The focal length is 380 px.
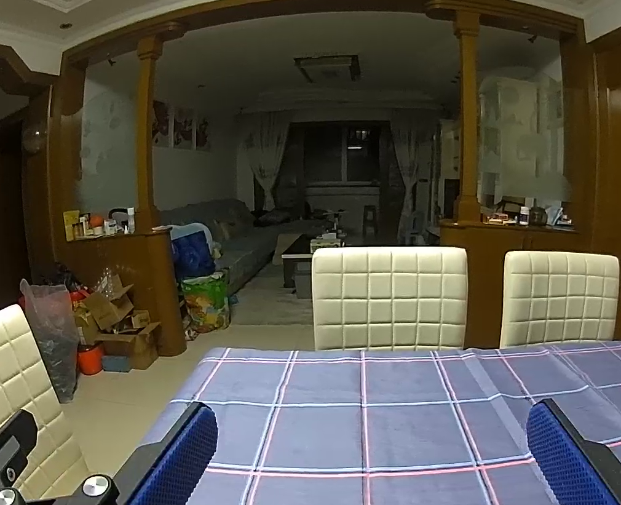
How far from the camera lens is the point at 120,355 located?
2.289 meters

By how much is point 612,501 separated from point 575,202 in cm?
255.8

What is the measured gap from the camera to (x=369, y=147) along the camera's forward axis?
509.2 centimetres

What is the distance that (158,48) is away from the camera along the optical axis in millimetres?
2228

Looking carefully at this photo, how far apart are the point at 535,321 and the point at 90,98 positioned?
3263 millimetres

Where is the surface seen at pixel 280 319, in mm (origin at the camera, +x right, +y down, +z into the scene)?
(-251, 545, 3097)

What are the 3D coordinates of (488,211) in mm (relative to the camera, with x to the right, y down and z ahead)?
(1153, -293, 2295)

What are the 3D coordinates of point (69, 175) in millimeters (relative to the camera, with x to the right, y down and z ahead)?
(-1854, -637, 2439)

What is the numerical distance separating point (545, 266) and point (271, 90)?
501.4cm

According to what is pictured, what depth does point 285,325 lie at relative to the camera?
2.962m

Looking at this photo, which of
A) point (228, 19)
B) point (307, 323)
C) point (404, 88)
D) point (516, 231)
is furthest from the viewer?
point (404, 88)

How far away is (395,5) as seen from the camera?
6.502ft

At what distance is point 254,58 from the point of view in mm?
3661

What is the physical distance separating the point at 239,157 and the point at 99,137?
3.101m

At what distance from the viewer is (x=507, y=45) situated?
2479 mm

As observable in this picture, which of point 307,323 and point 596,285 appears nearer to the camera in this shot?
point 596,285

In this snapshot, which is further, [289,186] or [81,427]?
[289,186]

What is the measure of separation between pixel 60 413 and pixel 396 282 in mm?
878

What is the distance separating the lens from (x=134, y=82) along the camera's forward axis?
2.886 metres

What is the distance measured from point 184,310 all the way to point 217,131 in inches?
130.74

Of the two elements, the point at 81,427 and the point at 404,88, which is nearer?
the point at 81,427

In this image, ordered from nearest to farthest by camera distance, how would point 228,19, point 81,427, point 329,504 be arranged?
point 329,504 → point 81,427 → point 228,19

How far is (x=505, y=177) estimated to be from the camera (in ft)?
7.668
